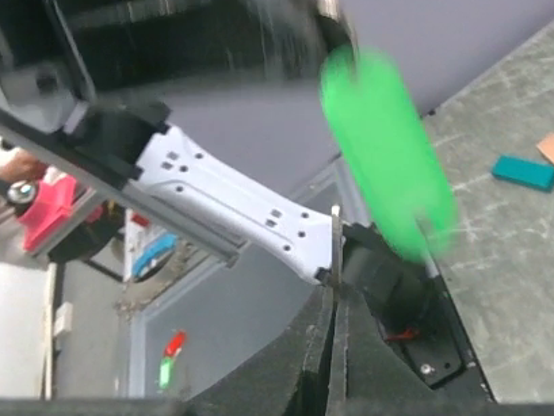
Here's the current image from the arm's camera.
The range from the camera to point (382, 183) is 5.1 inches.
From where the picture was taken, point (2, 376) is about 108.0 inches away.
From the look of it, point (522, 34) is 29.6 inches from the camera.
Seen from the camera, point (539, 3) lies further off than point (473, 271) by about 4.4 inches.
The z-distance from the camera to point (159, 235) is 44.6 inches.
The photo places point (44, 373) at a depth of 113.7 inches.
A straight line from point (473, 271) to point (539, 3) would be 14.7 inches long.
